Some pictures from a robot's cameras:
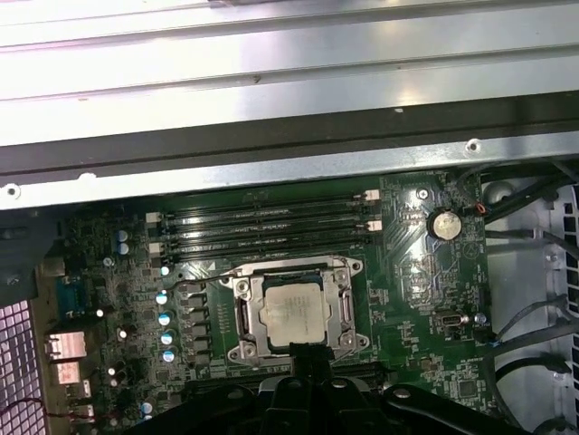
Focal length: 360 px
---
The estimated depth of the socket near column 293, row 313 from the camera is 25.3 centimetres.
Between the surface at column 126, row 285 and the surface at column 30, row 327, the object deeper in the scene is the surface at column 126, row 285.
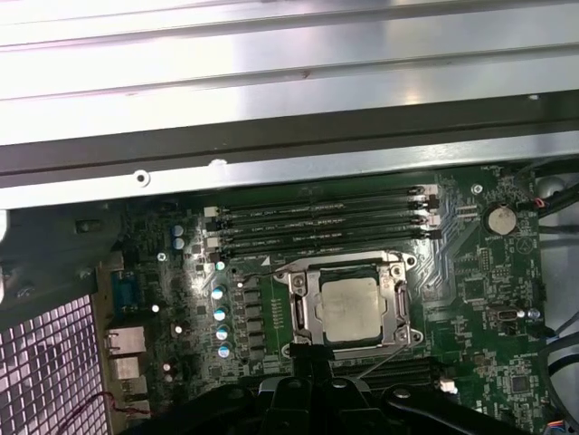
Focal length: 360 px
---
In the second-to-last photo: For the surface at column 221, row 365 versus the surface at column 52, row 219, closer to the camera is the surface at column 52, row 219.
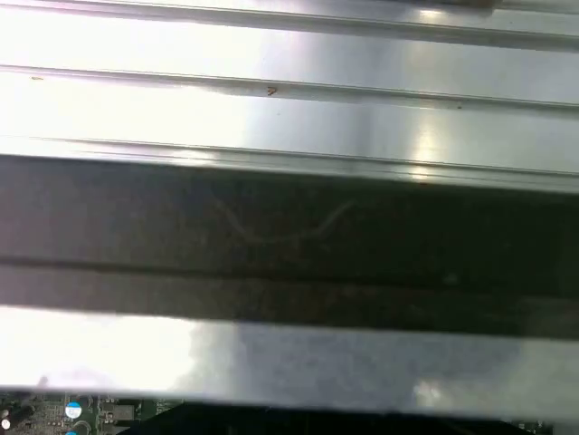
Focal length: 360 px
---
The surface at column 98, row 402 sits 17.6 centimetres from the camera.
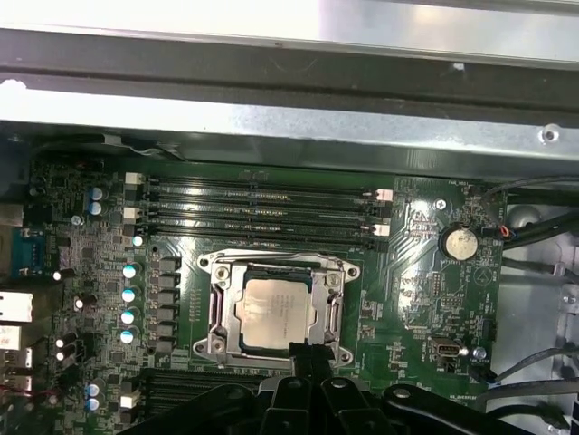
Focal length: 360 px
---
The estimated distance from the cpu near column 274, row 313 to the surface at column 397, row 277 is 8.2 centimetres.
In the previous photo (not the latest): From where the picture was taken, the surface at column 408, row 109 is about 20.9 centimetres away.
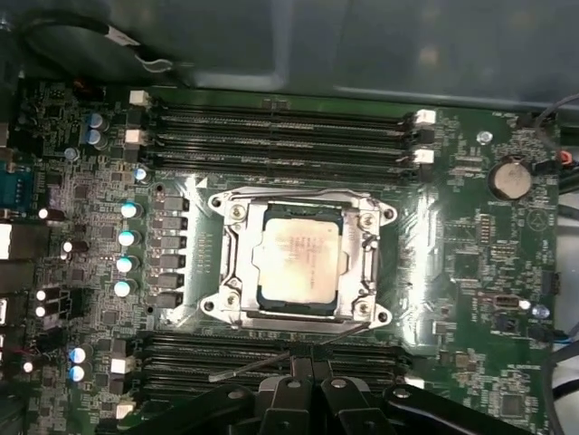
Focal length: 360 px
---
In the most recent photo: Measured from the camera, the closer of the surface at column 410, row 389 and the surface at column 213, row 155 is the surface at column 410, row 389.
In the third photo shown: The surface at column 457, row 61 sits 20.8 centimetres from the camera.
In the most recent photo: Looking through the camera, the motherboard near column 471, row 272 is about 19.8 centimetres away.
